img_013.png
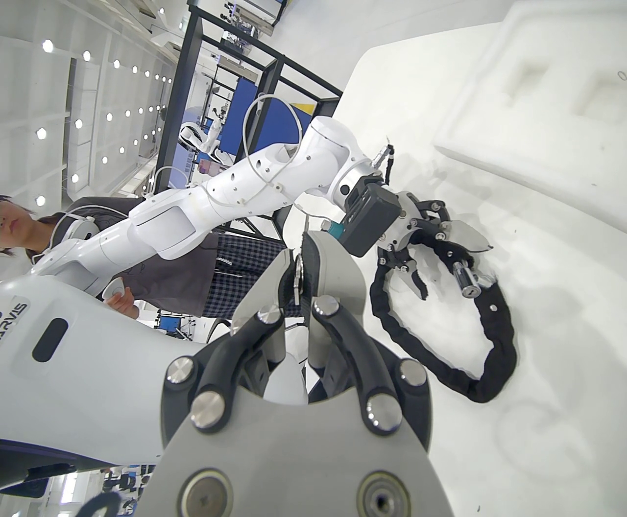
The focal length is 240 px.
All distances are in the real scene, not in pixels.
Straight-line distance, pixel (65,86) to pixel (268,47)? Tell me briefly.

Approximately 581.0 cm.

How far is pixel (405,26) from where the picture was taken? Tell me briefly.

The depth is 136.8 cm.

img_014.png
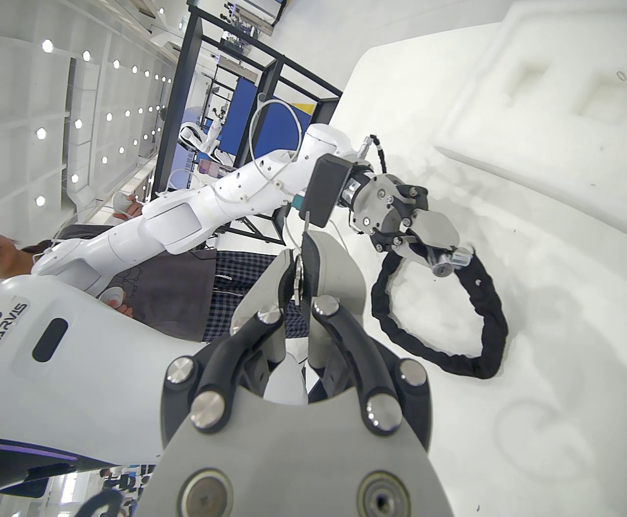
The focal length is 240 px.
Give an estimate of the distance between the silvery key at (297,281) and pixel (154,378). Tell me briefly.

My estimate is 38.5 cm.

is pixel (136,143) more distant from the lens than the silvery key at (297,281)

Yes

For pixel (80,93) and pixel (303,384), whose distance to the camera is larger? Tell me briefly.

I'd go with pixel (80,93).

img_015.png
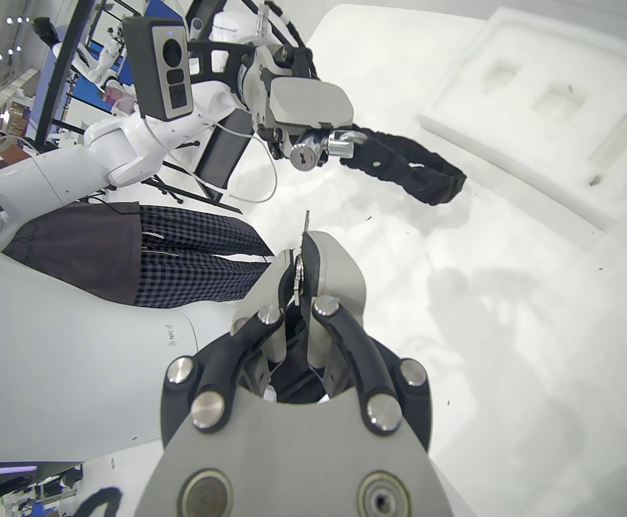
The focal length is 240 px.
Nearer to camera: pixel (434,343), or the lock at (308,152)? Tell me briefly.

That would be the lock at (308,152).

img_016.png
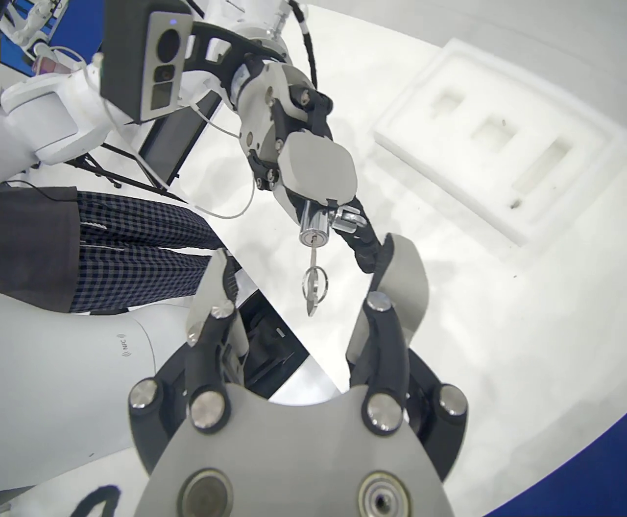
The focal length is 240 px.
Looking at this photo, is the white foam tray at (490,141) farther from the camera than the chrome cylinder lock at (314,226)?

Yes

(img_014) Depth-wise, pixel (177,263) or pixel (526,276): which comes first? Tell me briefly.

Pixel (526,276) is in front.

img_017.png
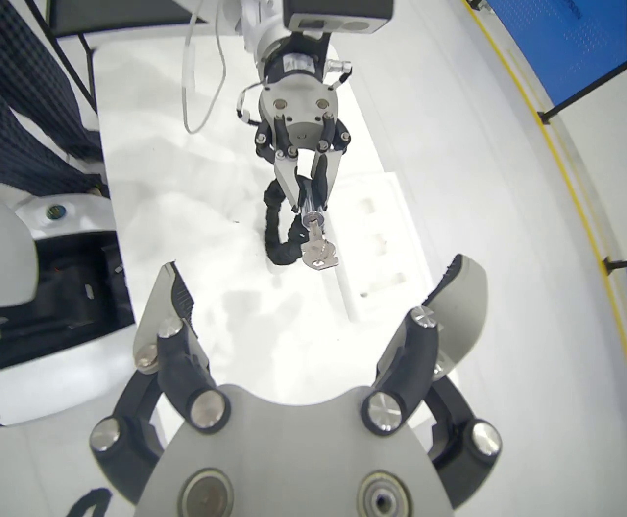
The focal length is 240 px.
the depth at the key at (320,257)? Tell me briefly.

It's 19.2 cm away.

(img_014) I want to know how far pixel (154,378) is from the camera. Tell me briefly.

About 35.6 cm.

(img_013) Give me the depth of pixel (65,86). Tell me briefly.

I'd say 398.9 cm.

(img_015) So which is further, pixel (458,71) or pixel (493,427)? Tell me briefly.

That would be pixel (458,71).

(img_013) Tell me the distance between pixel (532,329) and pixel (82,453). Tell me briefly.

Just about 57.0 cm.

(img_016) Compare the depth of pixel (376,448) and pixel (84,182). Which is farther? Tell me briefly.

Pixel (84,182) lies farther out.

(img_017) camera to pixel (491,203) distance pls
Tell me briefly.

It's roughly 159.9 cm from the lens.

